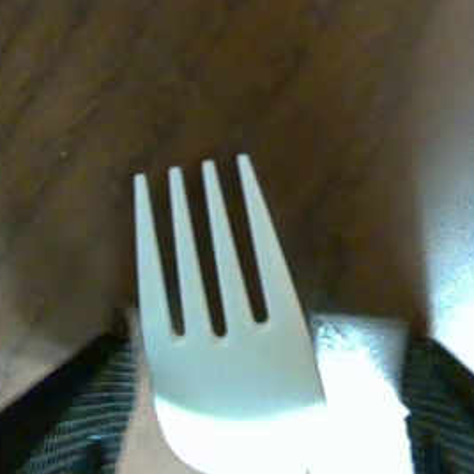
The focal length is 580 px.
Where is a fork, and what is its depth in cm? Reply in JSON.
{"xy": [237, 384], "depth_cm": 8.3}
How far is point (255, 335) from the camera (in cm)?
8.1
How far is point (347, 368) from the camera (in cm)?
9.6
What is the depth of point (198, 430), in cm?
8.5
